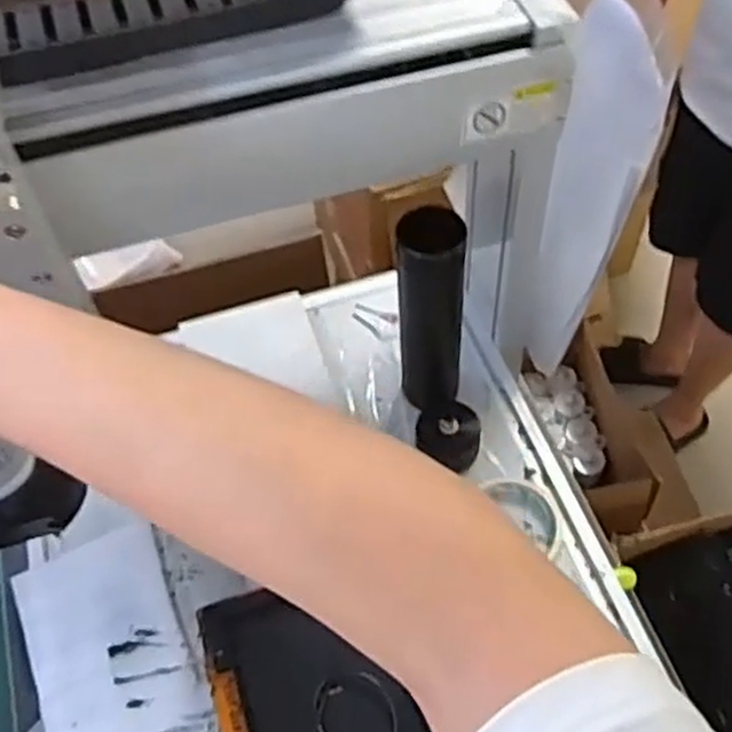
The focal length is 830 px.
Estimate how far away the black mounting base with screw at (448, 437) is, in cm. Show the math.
Endpoints: (456, 401), (456, 473)
Actual span ≈ 6.4 cm
Apparent span = 473 - 401 = 72 px
Distance = focal length × actual span / apparent span = 830 × 6.4 / 72 = 73.8 cm
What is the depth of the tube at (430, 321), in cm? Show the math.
Endpoints: (430, 205), (430, 410)
Actual span ≈ 17.1 cm
Apparent span = 410 - 205 = 205 px
Distance = focal length × actual span / apparent span = 830 × 17.1 / 205 = 69.2 cm
